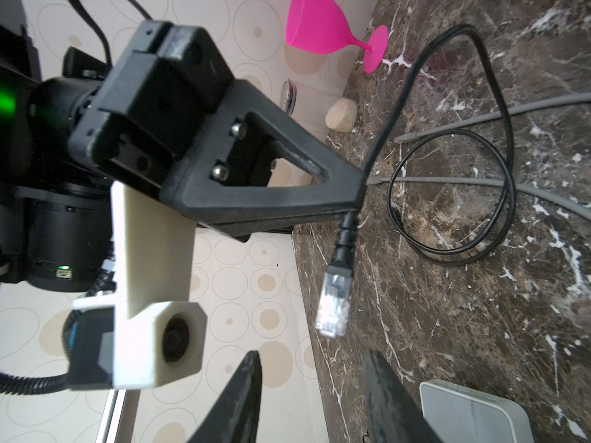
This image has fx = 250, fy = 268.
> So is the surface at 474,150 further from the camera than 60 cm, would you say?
no
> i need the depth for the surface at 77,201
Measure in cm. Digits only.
16.0
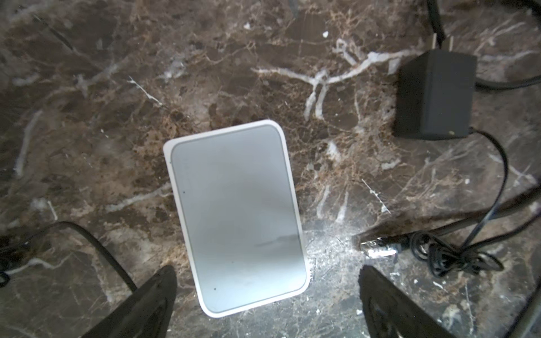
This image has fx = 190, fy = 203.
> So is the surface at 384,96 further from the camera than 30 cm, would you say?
no
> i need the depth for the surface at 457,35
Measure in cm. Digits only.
14.4
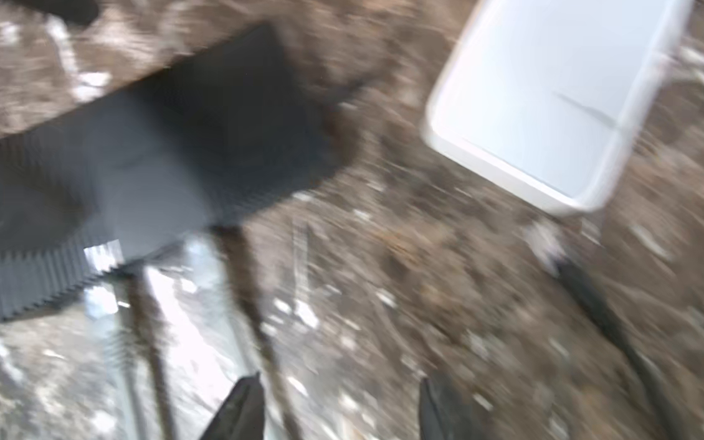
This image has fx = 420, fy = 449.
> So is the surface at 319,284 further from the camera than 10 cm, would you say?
yes
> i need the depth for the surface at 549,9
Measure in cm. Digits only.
16.5
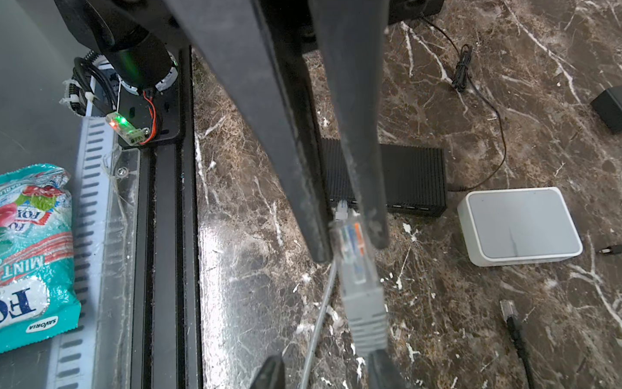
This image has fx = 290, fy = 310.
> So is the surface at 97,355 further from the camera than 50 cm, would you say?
no
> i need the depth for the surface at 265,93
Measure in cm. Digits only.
7.0
